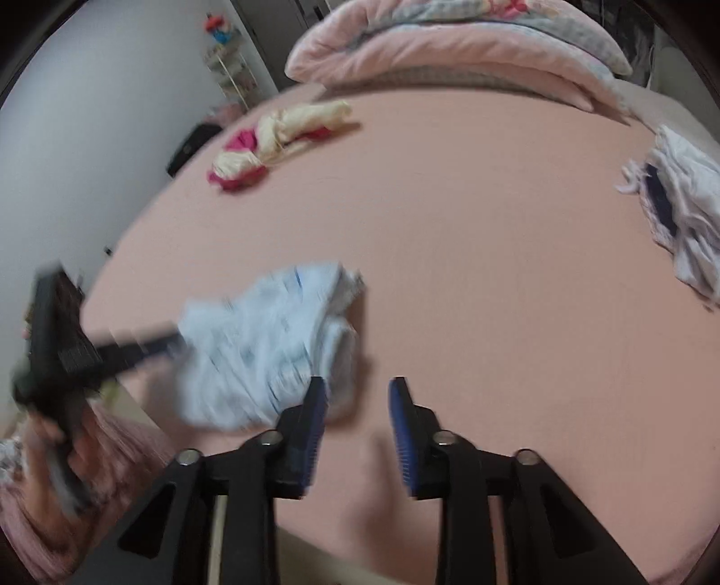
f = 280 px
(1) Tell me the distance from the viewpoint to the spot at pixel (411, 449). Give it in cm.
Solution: 6.7 cm
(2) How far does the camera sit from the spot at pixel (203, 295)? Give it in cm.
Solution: 26.7 cm
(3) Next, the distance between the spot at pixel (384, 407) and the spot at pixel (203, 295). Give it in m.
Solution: 0.225 m
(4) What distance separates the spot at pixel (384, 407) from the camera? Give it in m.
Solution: 0.163 m
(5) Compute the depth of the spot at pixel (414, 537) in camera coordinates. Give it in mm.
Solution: 119 mm
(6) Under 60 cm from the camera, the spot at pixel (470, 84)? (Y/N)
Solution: Y
